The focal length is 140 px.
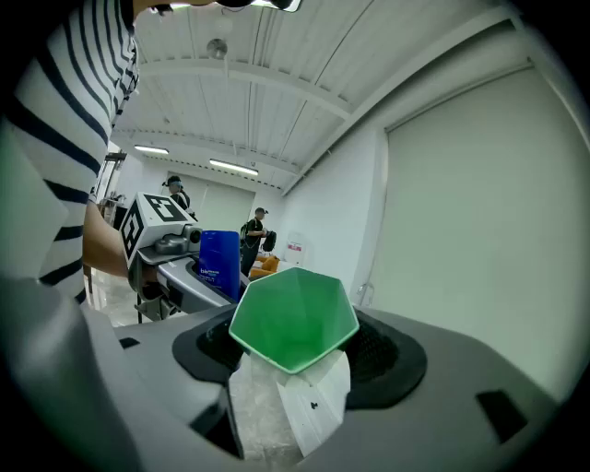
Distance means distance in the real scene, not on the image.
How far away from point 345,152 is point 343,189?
60.3cm

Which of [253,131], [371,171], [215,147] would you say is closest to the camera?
[371,171]

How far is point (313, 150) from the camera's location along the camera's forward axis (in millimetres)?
2361

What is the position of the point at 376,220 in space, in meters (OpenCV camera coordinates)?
(0.681, -0.119, 1.063)

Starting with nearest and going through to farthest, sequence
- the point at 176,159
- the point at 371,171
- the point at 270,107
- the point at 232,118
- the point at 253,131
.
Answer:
the point at 371,171 → the point at 270,107 → the point at 232,118 → the point at 253,131 → the point at 176,159

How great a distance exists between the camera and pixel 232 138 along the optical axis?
235.3 centimetres

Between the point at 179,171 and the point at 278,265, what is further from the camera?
the point at 179,171

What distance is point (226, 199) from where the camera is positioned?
14.282ft

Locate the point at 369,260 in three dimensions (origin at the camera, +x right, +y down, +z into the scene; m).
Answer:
(0.608, 0.208, 1.054)

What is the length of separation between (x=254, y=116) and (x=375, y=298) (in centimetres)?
275.6

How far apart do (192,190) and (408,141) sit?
5523mm

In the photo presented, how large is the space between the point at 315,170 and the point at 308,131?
79.7cm

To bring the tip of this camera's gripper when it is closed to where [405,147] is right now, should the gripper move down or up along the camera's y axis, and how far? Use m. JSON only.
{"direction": "up", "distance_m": 0.826}

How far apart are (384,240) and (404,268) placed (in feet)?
0.941

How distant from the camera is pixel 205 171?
13.197 feet

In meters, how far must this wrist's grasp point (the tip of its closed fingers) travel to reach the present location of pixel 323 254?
1.483

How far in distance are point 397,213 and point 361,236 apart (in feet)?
1.118

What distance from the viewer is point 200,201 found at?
13.515 ft

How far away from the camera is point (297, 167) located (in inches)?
119.94

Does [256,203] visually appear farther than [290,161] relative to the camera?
Yes

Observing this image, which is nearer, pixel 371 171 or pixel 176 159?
pixel 371 171

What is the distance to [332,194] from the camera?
170.3 cm

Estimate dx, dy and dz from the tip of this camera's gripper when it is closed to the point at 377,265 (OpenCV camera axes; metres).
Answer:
(0.668, 0.188, 0.902)

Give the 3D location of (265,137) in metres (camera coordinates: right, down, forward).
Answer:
(-0.536, -1.798, 2.240)

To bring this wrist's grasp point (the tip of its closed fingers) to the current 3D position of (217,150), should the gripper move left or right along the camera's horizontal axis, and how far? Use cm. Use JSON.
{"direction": "left", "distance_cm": 166.7}

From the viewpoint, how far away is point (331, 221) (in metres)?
1.570

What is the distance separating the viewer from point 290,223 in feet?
10.975
